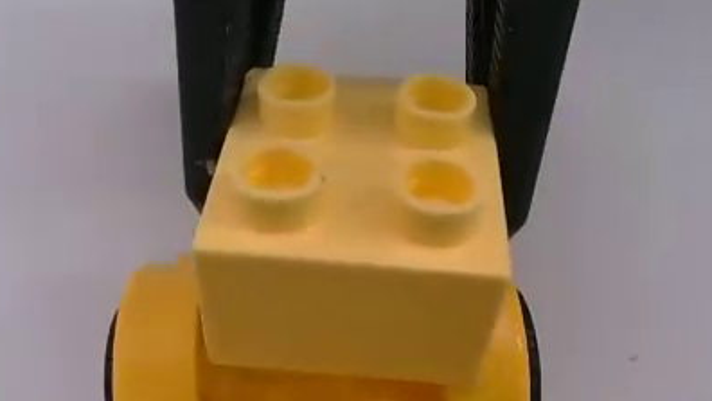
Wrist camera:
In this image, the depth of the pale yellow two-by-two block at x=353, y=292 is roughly 7 cm.
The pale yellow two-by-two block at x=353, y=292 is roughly 3 cm across.
